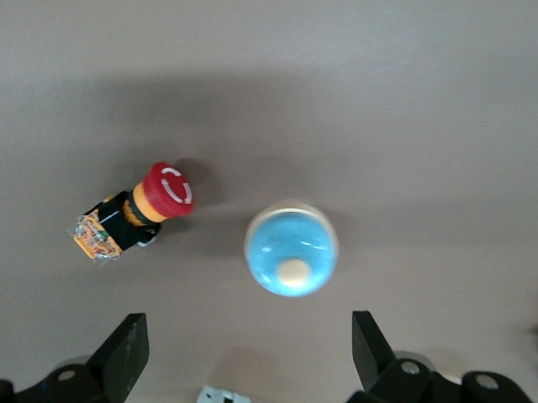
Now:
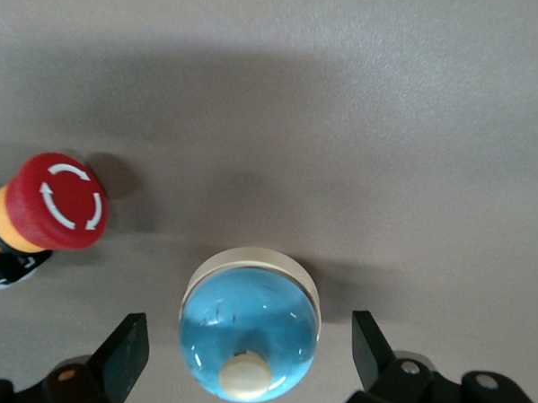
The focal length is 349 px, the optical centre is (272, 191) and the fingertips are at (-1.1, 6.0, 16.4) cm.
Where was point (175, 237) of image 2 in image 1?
[235, 204]
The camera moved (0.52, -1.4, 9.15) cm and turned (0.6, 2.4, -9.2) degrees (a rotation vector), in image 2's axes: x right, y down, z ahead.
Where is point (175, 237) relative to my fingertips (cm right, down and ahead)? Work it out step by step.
In image 1: (235, 204)
Lens distortion: small
With the camera's turn undone = (235, 204) rotated by (-0.6, -2.4, 9.2) degrees = (218, 200)
Shift in x = 218 - 175 = 43 px
Pixels from centre = 218 - 272 = -54 px
Depth = (focal length * move right - pixels from centre * move ahead) / shift = (349 * 0.52 - (-54) * 9.15) / 43 = (181.48 - (-494.1)) / 43 = 675.58 / 43 = 15.7 cm
Right of the camera = (x - centre x) * depth / focal length = (175 - 272) * 15.7 / 349 = -4.4 cm
Down from the camera = (y - centre y) * depth / focal length = (237 - 191) * 15.7 / 349 = 2.1 cm
From the fingertips = (right, down, depth) - fingertips = (-4.4, 2.1, 15.7) - (-1.1, 6.0, 16.4) = (-3.3, -3.9, -0.7) cm
Between the fingers? no
